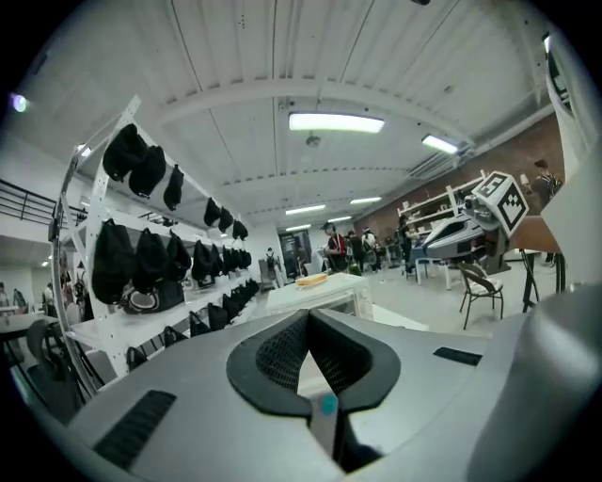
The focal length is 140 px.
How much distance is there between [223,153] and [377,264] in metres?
5.506

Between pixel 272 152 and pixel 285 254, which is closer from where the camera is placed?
pixel 272 152

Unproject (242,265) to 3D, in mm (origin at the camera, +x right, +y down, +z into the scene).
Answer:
(-841, 344, 1802)

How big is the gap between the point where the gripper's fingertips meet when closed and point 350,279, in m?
0.564

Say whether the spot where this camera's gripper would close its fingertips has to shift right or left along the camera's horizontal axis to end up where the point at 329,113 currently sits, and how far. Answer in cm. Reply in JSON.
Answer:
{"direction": "right", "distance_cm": 26.1}

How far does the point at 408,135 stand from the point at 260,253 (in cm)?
561.9

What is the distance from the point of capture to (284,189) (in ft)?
11.868

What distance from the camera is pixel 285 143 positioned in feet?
6.718

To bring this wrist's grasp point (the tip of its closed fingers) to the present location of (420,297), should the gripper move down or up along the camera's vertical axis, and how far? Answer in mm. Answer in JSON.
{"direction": "down", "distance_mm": 969}

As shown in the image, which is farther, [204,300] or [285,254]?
[285,254]

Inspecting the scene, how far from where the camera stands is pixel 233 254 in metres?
1.492

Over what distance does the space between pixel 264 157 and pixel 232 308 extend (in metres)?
2.367

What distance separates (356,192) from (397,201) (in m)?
1.723

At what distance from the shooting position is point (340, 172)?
332.1cm

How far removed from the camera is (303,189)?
153.71 inches

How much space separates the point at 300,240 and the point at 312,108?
4.241 meters

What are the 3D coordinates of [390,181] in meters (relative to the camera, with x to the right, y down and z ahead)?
(2.923, -1.987, 4.253)

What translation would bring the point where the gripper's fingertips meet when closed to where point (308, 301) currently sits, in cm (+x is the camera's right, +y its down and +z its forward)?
(0.3, 18.1, 40.1)

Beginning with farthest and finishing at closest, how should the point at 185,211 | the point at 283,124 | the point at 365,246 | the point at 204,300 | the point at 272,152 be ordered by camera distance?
the point at 365,246
the point at 272,152
the point at 283,124
the point at 185,211
the point at 204,300

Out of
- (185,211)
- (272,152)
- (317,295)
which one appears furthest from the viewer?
(272,152)

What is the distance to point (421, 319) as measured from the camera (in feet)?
4.708

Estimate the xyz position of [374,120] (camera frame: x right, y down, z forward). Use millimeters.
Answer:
(861, -1478, 1354)

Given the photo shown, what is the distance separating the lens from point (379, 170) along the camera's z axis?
350.5cm

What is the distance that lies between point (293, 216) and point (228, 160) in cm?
333.9

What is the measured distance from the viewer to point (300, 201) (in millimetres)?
4849

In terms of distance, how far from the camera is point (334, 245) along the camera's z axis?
2584mm

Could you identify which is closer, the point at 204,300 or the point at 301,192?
the point at 204,300
